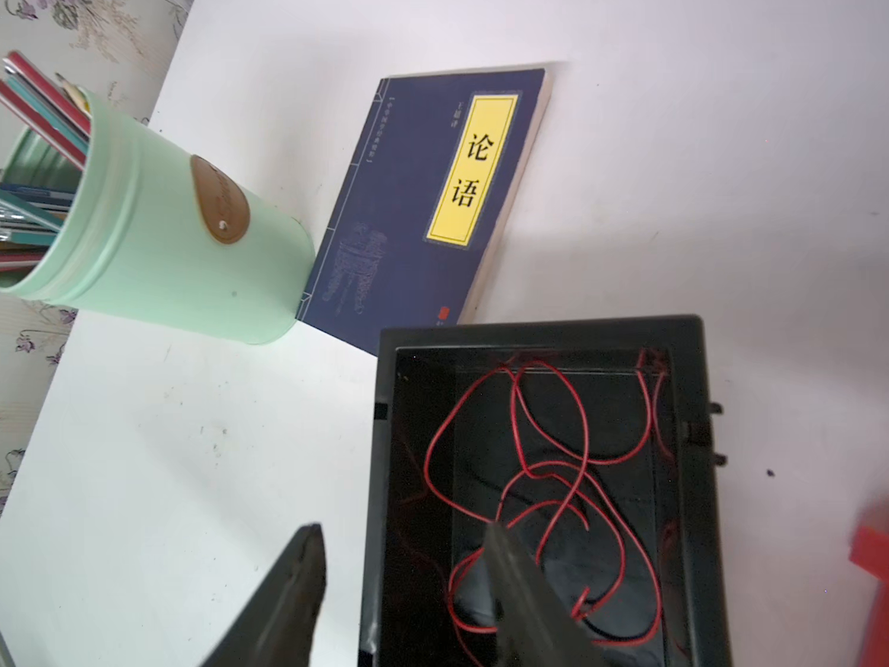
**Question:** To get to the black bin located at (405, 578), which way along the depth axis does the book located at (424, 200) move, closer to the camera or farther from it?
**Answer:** closer

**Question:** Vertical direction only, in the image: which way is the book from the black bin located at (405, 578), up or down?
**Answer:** up

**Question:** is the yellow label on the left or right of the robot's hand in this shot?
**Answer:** right

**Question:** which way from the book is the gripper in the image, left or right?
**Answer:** left

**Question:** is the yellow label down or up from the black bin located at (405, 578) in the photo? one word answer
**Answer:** up

